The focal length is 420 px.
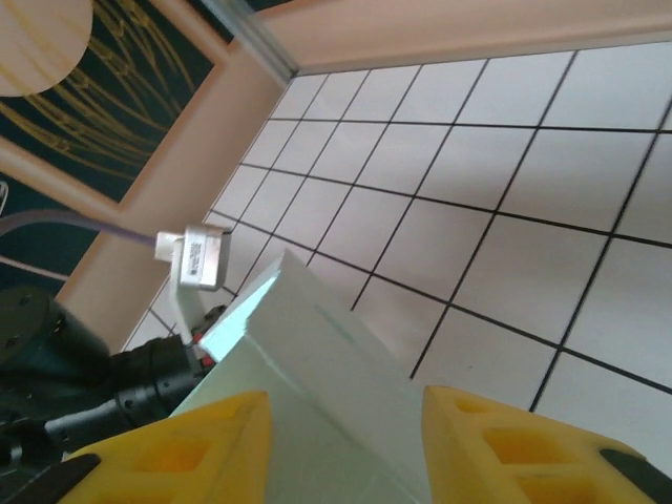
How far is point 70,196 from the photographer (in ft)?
2.171

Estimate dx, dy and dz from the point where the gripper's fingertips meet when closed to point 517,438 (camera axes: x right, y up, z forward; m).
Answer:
(0.029, 0.003, -0.023)

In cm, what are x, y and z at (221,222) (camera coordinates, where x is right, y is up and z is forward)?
(-19.4, 5.8, 70.0)

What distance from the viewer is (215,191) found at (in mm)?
763

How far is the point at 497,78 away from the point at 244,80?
0.507 metres

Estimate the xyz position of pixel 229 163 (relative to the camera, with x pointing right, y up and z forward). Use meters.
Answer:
(-0.200, 0.175, 0.781)

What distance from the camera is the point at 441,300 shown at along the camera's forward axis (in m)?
0.389

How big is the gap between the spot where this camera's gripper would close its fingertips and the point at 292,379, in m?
0.016

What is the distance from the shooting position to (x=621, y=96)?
1.225ft

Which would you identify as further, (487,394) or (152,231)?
(152,231)

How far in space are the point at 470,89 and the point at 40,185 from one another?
63.8 cm

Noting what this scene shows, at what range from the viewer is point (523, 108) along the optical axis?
43.2 centimetres

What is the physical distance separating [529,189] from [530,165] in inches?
1.10

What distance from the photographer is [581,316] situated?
312 millimetres

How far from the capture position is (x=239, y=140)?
2.684 ft

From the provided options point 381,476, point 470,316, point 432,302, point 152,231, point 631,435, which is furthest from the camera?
point 152,231

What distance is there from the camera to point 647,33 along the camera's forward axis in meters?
0.386

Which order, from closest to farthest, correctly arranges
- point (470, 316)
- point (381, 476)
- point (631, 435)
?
point (381, 476) → point (631, 435) → point (470, 316)

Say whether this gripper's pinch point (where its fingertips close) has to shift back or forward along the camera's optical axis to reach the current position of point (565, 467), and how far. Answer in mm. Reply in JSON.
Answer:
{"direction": "back", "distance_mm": 35}

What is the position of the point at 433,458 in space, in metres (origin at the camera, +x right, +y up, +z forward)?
(0.020, -0.041, 0.084)

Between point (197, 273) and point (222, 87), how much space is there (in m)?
0.621

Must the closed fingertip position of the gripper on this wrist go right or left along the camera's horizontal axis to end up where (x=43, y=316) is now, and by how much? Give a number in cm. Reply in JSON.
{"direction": "left", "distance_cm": 15.6}

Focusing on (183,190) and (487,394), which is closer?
(487,394)

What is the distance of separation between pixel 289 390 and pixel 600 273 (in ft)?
1.007

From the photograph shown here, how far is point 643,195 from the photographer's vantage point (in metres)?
0.324

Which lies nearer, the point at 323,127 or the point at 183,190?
the point at 323,127

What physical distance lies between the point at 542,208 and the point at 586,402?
168 mm
